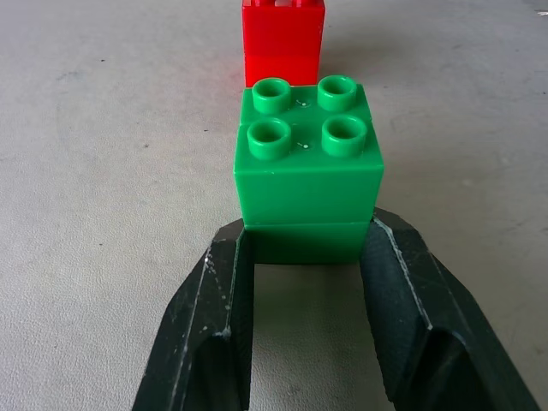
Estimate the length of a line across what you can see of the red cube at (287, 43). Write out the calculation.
Actual span ≈ 3.1 cm
Edge pixels: (243, 43), (320, 43)
Apparent span = 320 − 243 = 77 px
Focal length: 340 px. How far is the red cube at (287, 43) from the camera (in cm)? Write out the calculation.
Distance from the camera = focal length × actual span ÷ apparent span = 340 × 3.1 ÷ 77 = 13.7 cm
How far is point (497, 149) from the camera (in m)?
0.133
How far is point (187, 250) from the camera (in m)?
0.104
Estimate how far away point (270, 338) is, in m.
0.087
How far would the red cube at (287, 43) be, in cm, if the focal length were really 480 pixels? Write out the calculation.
Distance from the camera = focal length × actual span ÷ apparent span = 480 × 3.1 ÷ 77 = 19.3 cm
